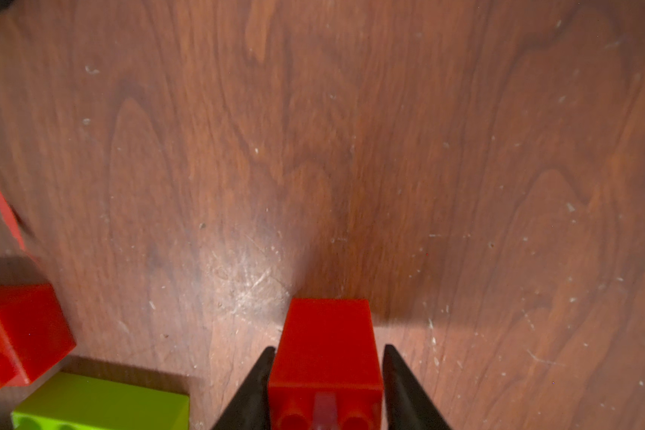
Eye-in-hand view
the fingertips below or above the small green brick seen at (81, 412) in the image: above
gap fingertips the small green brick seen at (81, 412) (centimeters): 10.9
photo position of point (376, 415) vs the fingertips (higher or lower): lower
